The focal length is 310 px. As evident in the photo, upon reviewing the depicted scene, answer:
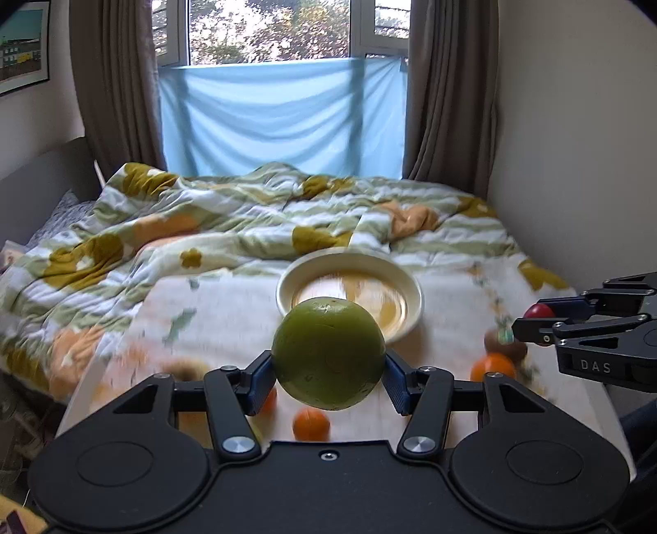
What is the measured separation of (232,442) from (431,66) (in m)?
1.48

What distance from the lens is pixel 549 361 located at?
325mm

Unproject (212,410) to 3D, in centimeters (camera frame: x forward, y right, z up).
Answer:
(7.6, -3.2, -3.4)

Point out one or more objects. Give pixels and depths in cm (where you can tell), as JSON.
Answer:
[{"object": "red tomato", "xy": [540, 310]}, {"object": "rumpled duvet", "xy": [246, 222], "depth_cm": 92.6}, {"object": "cream plate", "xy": [283, 294], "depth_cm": 39.9}, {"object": "large green apple", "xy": [329, 353], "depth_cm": 11.4}]

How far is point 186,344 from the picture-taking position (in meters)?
0.36

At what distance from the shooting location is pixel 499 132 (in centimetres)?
109.7

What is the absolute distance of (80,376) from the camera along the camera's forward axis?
20.08 inches

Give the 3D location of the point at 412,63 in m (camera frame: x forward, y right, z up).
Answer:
(1.044, 0.372, 0.984)

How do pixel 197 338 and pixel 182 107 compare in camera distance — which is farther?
pixel 182 107

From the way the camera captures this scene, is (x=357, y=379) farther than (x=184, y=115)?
No

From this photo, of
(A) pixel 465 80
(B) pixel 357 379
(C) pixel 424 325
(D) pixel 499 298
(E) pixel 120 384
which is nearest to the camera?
(B) pixel 357 379

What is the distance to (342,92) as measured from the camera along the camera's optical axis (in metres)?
1.27

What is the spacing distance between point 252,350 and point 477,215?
0.99 metres

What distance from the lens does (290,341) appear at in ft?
0.39

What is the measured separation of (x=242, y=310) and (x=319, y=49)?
1393 millimetres

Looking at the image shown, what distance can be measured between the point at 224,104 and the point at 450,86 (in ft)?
3.54

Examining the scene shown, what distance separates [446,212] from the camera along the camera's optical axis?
3.373 feet

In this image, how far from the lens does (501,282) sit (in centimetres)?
45.8
